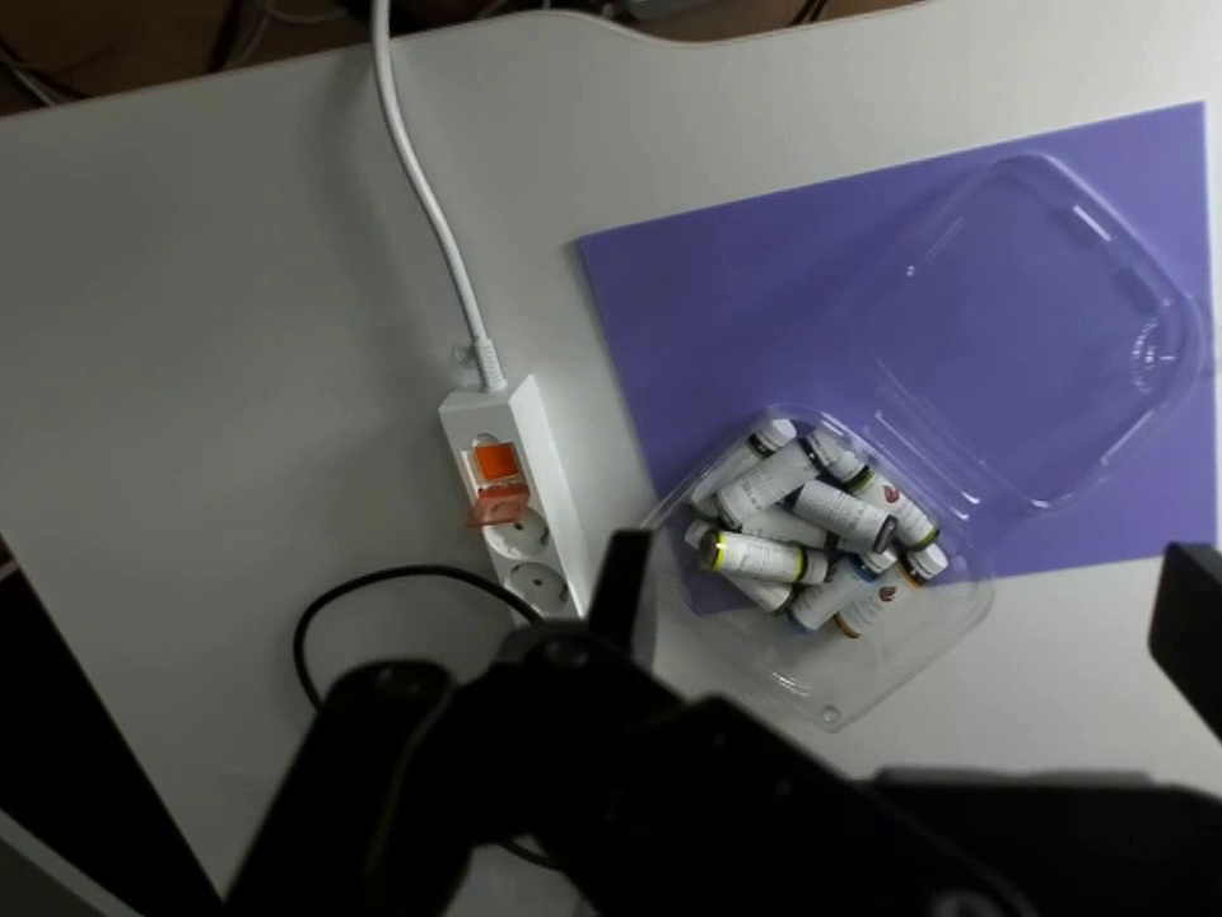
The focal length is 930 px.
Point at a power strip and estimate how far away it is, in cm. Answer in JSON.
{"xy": [491, 418], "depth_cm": 53.2}
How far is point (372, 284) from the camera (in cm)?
54.8
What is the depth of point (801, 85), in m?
0.474
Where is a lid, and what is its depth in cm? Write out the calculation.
Location: (1022, 326)
Edges: (889, 454), (1132, 233)
Apparent size = sqrt((1132 - 889)**2 + (454 - 233)**2) = 328 px
Actual size ~ 17.5 cm
Depth = focal length * actual size / apparent size = 930 * 17.5 / 328 = 49.6 cm
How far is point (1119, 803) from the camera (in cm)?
9.5
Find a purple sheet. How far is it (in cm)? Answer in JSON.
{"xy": [707, 271], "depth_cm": 52.1}
